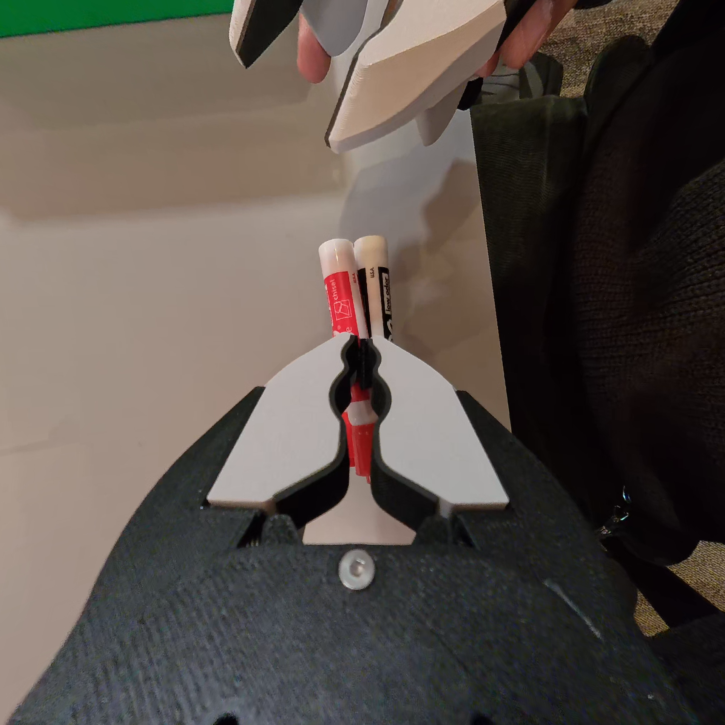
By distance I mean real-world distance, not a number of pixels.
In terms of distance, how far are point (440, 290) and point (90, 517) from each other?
0.310 metres

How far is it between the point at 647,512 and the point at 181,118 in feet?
1.573

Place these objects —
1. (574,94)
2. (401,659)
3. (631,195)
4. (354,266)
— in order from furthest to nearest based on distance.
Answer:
1. (574,94)
2. (631,195)
3. (354,266)
4. (401,659)

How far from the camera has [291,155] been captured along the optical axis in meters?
0.223

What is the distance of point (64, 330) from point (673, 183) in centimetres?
43.2

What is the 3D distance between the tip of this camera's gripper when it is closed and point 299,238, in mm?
122

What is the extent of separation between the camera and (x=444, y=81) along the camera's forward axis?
0.302ft

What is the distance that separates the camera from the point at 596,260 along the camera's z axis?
217 millimetres

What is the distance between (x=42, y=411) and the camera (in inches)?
9.00

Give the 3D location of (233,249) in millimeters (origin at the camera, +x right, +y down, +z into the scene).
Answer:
(-95, -84, 225)

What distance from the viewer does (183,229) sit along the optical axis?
0.225 meters

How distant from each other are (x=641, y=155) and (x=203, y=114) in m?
0.313

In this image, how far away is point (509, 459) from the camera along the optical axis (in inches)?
2.89

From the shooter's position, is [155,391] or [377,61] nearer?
[377,61]

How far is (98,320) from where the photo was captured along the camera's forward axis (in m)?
0.227

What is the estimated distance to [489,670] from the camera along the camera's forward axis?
0.040 m

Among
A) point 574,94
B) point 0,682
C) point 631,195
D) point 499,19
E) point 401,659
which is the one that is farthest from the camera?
point 574,94

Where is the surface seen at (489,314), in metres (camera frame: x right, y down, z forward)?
(0.092, -0.035, 0.220)

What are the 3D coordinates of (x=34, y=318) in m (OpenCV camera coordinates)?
(-0.246, -0.033, 0.228)

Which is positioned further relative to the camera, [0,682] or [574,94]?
[574,94]

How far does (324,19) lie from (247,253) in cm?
13.7

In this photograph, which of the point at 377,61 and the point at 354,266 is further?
the point at 354,266

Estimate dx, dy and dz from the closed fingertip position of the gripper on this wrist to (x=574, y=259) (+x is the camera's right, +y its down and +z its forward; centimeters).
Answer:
(16.2, -6.8, 8.5)

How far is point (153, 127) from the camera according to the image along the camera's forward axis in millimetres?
225

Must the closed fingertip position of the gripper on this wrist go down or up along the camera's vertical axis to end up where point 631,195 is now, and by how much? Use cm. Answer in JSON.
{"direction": "up", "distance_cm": 10.6}

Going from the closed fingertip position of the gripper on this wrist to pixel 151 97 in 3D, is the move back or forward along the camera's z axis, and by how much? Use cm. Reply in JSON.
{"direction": "forward", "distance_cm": 8.0}

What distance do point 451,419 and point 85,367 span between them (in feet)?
0.895
